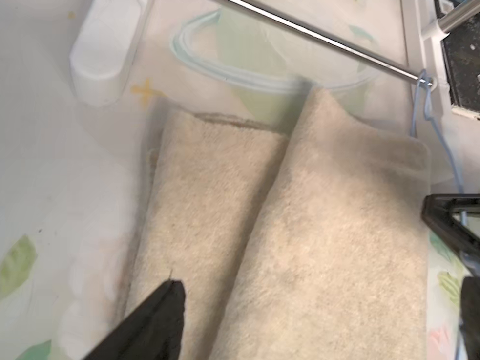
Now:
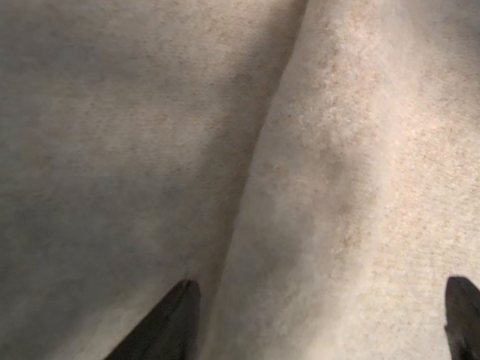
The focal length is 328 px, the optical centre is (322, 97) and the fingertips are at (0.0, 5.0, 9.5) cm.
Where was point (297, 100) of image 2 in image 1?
[272, 203]
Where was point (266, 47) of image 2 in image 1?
[263, 181]
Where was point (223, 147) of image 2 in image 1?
[240, 229]
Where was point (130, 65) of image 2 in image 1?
[205, 190]
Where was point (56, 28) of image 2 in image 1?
[182, 176]
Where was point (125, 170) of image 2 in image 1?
[198, 235]
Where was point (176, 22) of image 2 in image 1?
[224, 172]
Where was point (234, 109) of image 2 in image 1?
[246, 211]
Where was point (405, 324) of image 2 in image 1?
[340, 345]
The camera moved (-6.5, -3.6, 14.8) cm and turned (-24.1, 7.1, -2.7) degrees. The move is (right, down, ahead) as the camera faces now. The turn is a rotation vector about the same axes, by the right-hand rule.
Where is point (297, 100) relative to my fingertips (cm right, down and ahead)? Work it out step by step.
Same point in image 1: (272, 203)
Lens distortion: small
With the camera's turn undone = (272, 203) rotated by (24.1, -7.1, 2.7) degrees = (230, 59)
Shift in x = 230 - 297 = -67 px
Pixels from centre = 230 - 322 = -92 px
Depth = (focal length * move right - pixels from centre * move ahead) / shift = (328 * (-6.5) - (-92) * 14.8) / (-67) = (-2132 - (-1361.6)) / (-67) = -770.4 / (-67) = 11.5 cm
Right of the camera = (x - centre x) * depth / focal length = (297 - 322) * 11.5 / 328 = -0.9 cm
Down from the camera = (y - centre y) * depth / focal length = (100 - 97) * 11.5 / 328 = 0.1 cm
Offset = (right, down, depth) - fingertips = (-0.9, 0.1, 11.5) - (0.0, 5.0, 9.5) = (-0.9, -4.9, 2.0) cm
Would closing now pinch that exact spot? no
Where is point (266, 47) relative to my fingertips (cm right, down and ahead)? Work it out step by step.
Same point in image 1: (263, 181)
Lens distortion: small
With the camera's turn undone = (263, 181) rotated by (24.1, -7.1, 2.7) degrees = (220, 37)
Shift in x = 220 - 266 = -46 px
Pixels from centre = 220 - 322 = -102 px
Depth = (focal length * move right - pixels from centre * move ahead) / shift = (328 * (-6.5) - (-102) * 14.8) / (-46) = (-2132 - (-1509.6)) / (-46) = -622.4 / (-46) = 13.5 cm
Right of the camera ≈ -2.3 cm
Down from the camera ≈ -1.9 cm
Offset = (right, down, depth) - fingertips = (-2.3, -1.9, 13.5) - (0.0, 5.0, 9.5) = (-2.3, -6.9, 4.0) cm
Would closing now pinch that exact spot? no
